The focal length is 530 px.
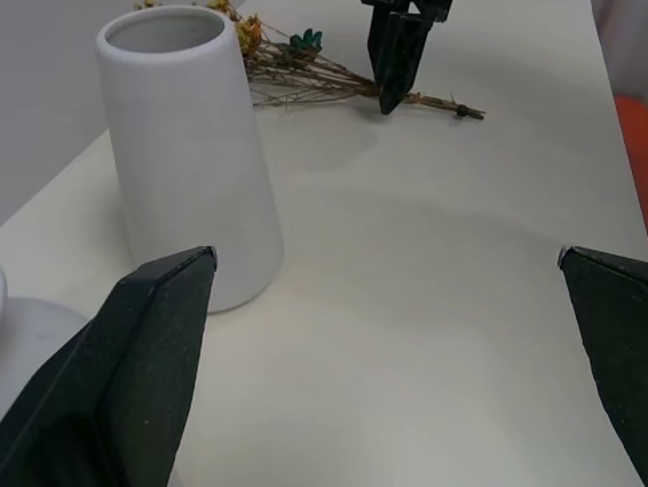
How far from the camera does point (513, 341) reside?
0.861 ft

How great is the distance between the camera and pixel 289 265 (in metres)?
0.30

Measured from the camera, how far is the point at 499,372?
250 millimetres

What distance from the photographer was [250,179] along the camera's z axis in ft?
0.80

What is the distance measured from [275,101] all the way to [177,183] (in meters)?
0.23

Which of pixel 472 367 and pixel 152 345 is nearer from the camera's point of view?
pixel 152 345

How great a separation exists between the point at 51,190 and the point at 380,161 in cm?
22.2

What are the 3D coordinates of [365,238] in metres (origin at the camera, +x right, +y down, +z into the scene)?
(0.025, -0.003, 0.316)

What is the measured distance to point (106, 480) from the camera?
6.5cm

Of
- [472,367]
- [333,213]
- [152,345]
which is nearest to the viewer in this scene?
[152,345]

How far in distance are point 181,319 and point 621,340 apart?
0.07 m

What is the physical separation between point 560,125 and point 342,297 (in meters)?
0.25

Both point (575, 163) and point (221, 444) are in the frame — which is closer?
point (221, 444)

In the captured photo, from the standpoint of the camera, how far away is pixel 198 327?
0.304ft

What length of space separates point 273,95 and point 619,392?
1.275 feet

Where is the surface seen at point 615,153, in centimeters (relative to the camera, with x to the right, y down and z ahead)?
(21.6, -6.7, 38.1)

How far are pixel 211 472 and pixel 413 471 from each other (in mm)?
83

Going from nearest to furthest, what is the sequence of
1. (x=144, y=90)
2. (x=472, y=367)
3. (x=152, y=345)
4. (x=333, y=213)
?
(x=152, y=345) → (x=144, y=90) → (x=472, y=367) → (x=333, y=213)

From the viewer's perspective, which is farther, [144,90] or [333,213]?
[333,213]

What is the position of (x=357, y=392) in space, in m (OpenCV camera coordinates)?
(0.016, 0.069, 0.245)

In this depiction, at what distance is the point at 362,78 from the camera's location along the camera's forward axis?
1.393 feet

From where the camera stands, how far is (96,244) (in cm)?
31.4

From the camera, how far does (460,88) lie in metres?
0.44
